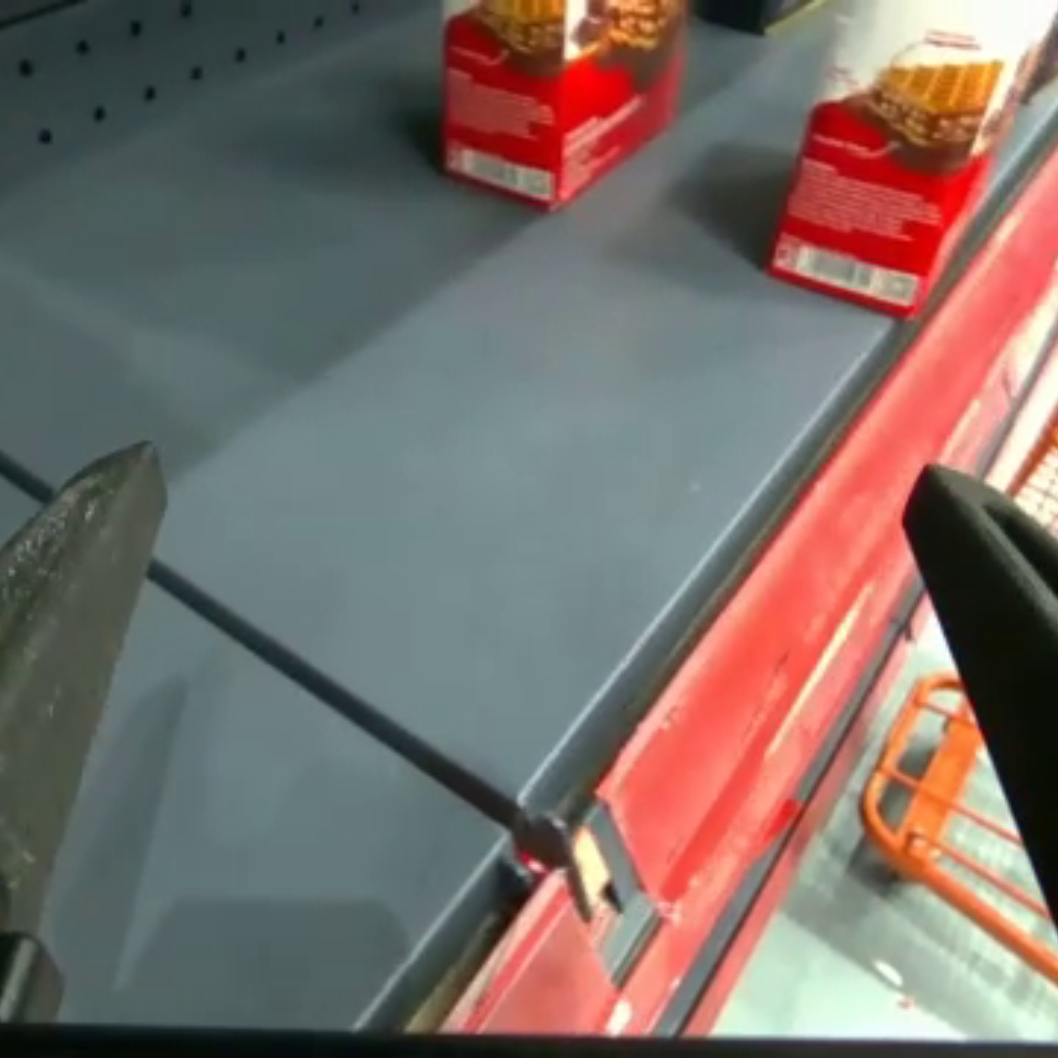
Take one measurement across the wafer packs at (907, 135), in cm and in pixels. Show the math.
True size ~ 5.2 cm
Opposite edges: (815, 104), (991, 163)
Apparent size = sqrt((991 - 815)**2 + (163 - 104)**2) = 186 px
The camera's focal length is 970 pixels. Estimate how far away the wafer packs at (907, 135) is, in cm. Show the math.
Distance from the camera = focal length * true size / apparent size = 970 * 5.2 / 186 = 27.1 cm
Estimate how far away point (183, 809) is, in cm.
17.7
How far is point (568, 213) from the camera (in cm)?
32.9
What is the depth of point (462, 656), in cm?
20.3
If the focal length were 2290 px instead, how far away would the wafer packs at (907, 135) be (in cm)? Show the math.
Distance from the camera = focal length * true size / apparent size = 2290 * 5.2 / 186 = 64.0 cm
